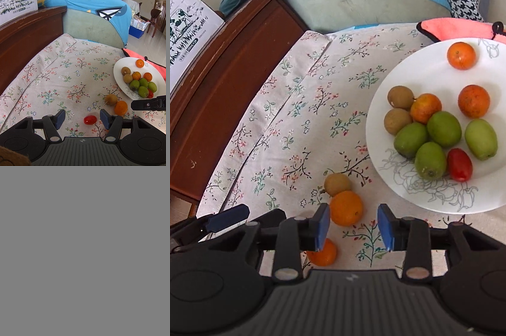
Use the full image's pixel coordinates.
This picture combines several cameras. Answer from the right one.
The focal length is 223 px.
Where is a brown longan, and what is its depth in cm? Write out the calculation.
Location: (338, 184)
Opposite edges: (323, 188), (349, 178)
Size in pixels = sqrt((349 - 323)**2 + (188 - 178)**2) = 28 px
Actual size ~ 2.8 cm
Depth = focal length * actual size / size in pixels = 223 * 2.8 / 28 = 22.3 cm
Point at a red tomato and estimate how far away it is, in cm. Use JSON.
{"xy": [460, 165], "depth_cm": 16.1}
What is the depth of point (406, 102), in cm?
21.6
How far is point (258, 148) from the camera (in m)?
0.371
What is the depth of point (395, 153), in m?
0.214
